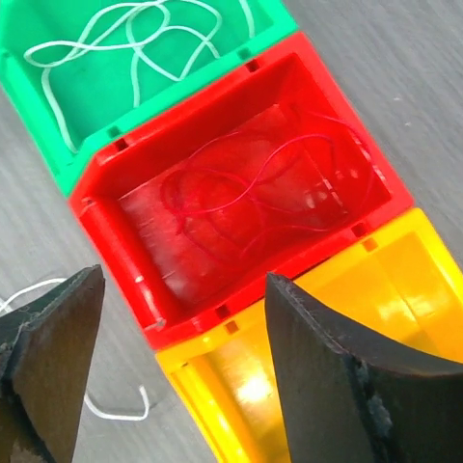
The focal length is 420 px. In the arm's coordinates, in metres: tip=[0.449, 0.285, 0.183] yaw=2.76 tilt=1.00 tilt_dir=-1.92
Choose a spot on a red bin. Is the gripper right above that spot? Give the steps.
Red bin: pixel (249, 182)
Going straight down, the gripper lands at: (195, 281)
Offset right in the image ≈ 0.041 m
Offset up in the image ≈ 0.073 m
Image right, in the arm's axes = (cos(yaw), sin(yaw)) = (cos(2.76), sin(2.76)) = (-0.928, 0.372)
Image up, in the arm's axes = (-sin(yaw), cos(yaw)) = (-0.372, -0.928)
Move = offset right × image right + offset up × image up = 0.041 × (-0.928, 0.372) + 0.073 × (-0.372, -0.928) = (-0.065, -0.052) m
Goal = tip + move = (0.449, 0.285) + (-0.065, -0.052) = (0.384, 0.233) m
Distance to move = √((-0.065)² + (-0.052)²) = 0.083 m
Lined up (within 0.02 m)? 0.083 ≥ 0.02, so no
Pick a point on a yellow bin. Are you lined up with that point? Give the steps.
Yellow bin: pixel (391, 282)
Going straight down, the gripper lands at: (195, 281)
Offset right in the image ≈ 0.141 m
Offset up in the image ≈ 0.000 m
Image right, in the arm's axes = (cos(yaw), sin(yaw)) = (cos(2.76), sin(2.76)) = (-0.928, 0.372)
Image up, in the arm's axes = (-sin(yaw), cos(yaw)) = (-0.372, -0.928)
Move = offset right × image right + offset up × image up = 0.141 × (-0.928, 0.372) + 0.000 × (-0.372, -0.928) = (-0.131, 0.052) m
Goal = tip + move = (0.449, 0.285) + (-0.131, 0.052) = (0.318, 0.337) m
Distance to move = √((-0.131)² + 0.052²) = 0.141 m
Lined up (within 0.02 m)? 0.141 ≥ 0.02, so no
